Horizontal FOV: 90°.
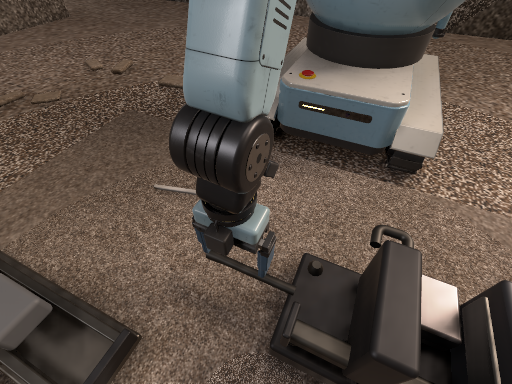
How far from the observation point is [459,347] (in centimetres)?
35.6

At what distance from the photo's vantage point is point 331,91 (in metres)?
0.651

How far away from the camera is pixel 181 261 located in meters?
0.530

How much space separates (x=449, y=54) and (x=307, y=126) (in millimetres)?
1250

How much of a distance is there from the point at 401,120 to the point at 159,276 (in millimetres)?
678

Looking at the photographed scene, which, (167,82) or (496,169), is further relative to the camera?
(167,82)

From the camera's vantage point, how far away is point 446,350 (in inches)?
14.46

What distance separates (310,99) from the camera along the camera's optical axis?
0.684 meters

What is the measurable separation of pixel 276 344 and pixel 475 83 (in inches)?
55.99

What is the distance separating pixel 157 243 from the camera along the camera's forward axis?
560 mm

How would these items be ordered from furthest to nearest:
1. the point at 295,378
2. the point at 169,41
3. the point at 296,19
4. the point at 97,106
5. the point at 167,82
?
the point at 296,19, the point at 169,41, the point at 167,82, the point at 97,106, the point at 295,378

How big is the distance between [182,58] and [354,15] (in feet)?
3.220

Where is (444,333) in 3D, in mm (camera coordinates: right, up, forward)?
(258, -194, 349)

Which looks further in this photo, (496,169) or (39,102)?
(39,102)

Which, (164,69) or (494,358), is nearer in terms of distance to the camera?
(494,358)

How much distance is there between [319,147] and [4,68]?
1.580 meters

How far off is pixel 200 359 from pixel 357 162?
25.59 inches

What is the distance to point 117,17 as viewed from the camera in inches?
74.85

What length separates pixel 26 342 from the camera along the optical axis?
413 millimetres

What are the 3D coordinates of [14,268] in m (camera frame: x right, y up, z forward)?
(-0.452, -0.143, 0.477)

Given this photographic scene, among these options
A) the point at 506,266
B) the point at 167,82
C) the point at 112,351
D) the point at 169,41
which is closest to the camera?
the point at 112,351

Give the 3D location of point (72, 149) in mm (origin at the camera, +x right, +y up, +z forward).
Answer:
(-566, 131, 786)

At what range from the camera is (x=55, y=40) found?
1544mm
